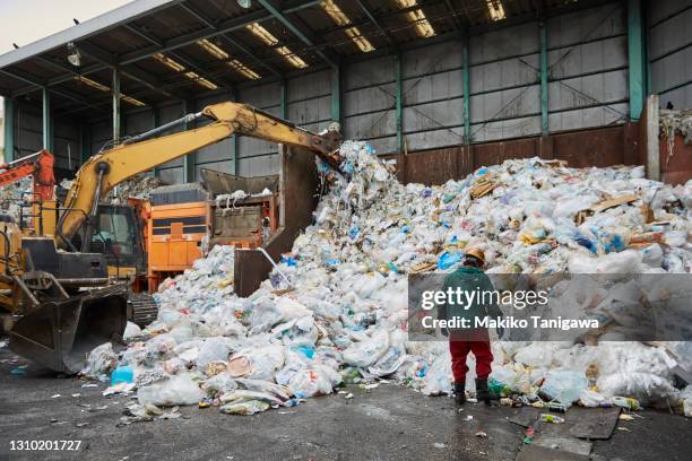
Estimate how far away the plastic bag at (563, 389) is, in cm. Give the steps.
Edges: (540, 387), (587, 387)
Actual span ≈ 35.8 cm
Span in pixels = 587 - 540 = 47 px
Focal length ≈ 460 px
Depth = focal length * actual span / span in pixels = 460 * 35.8 / 47 = 350.4 cm
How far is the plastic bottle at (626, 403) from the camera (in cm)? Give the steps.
Edges: (613, 401), (640, 405)
Actual span ≈ 19.8 cm
Span in pixels = sqrt((640 - 613)^2 + (405 - 401)^2) = 27 px
Depth = focal length * actual span / span in pixels = 460 * 19.8 / 27 = 337.3 cm
